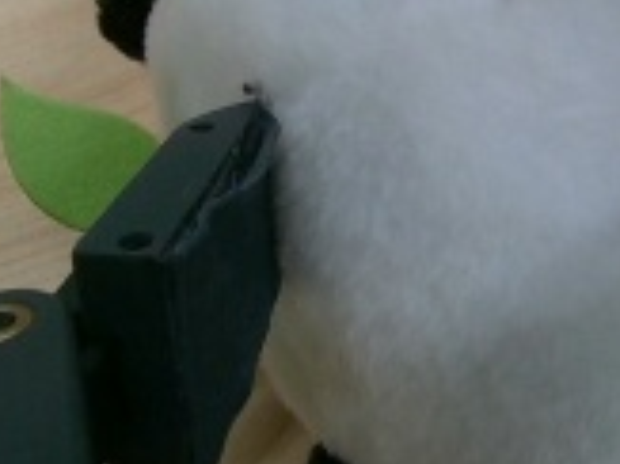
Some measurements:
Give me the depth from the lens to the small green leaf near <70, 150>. 19.5 centimeters
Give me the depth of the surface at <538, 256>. 10.4 centimeters
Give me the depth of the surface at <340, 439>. 10.7 centimeters
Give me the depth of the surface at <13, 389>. 6.7 centimeters
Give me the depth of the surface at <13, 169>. 19.1 centimeters
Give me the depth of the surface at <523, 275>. 10.4 centimeters
